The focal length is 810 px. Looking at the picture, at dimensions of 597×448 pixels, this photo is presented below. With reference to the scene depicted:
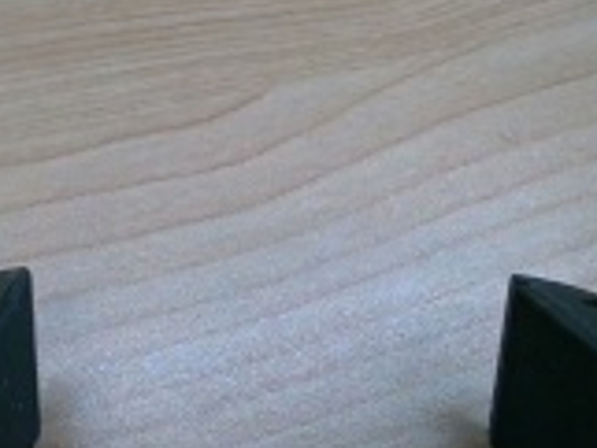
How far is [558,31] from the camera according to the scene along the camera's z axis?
158 mm

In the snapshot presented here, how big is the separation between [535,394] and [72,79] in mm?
92

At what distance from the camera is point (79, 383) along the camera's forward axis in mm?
108

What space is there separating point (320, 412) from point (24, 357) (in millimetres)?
43

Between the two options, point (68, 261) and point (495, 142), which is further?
point (495, 142)

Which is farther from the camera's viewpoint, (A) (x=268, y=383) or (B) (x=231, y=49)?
(B) (x=231, y=49)

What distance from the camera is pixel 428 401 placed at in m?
0.114

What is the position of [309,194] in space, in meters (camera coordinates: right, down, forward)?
(0.001, -0.005, 0.131)

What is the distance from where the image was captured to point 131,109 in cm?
13.6

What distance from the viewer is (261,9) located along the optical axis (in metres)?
0.153

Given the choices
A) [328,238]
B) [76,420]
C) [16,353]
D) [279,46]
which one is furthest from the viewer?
[279,46]

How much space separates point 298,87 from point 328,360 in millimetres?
51

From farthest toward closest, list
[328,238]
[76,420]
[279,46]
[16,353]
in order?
[279,46]
[328,238]
[76,420]
[16,353]

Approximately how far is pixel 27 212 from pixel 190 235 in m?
0.026

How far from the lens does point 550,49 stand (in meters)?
0.155

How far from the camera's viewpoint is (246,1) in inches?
6.02

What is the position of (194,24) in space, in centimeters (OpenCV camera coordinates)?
(-1.9, -3.6, 14.9)

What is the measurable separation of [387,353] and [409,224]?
0.075 ft

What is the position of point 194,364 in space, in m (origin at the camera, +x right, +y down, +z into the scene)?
(-0.015, 0.020, 0.112)

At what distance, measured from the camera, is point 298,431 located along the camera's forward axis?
109 millimetres

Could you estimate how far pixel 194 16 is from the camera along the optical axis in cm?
14.9

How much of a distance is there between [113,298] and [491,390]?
5.6cm

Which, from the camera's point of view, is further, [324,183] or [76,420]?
[324,183]
